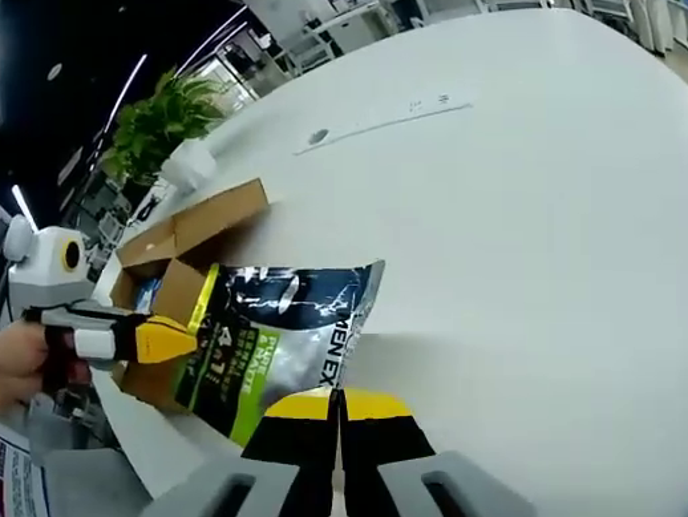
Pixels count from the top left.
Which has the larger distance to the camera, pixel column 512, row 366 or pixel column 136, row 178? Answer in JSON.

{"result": "pixel column 136, row 178"}

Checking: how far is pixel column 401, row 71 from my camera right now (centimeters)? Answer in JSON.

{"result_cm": 44.4}

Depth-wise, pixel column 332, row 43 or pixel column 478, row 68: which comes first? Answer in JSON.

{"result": "pixel column 478, row 68"}

